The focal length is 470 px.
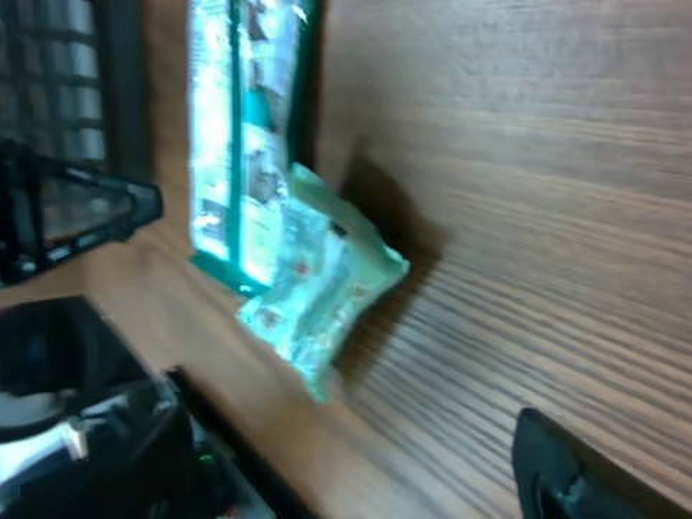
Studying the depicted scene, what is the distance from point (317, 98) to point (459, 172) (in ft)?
0.34

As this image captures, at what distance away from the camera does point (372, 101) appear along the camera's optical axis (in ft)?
0.76

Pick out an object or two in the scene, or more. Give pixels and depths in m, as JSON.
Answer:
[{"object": "packet", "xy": [329, 281], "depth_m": 0.240}]

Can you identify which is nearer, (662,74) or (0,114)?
(662,74)

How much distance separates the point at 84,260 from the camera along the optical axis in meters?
0.80

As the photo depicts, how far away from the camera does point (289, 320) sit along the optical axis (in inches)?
10.60

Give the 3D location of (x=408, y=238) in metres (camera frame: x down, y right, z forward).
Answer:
(-0.010, 0.031, 0.230)

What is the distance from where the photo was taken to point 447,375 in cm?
22.7

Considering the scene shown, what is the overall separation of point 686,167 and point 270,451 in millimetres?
356

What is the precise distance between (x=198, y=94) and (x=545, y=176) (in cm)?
26.2

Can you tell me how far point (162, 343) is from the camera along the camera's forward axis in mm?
557

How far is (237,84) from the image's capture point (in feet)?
0.97

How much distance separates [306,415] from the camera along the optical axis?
13.26 inches

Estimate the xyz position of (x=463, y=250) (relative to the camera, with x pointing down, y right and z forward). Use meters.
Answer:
(-0.004, 0.052, 0.207)

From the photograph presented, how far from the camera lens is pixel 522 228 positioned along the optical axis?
0.603 ft

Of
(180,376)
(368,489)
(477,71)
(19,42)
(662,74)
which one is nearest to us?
(662,74)

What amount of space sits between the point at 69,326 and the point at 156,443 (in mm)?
1563

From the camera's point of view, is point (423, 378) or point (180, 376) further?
point (180, 376)
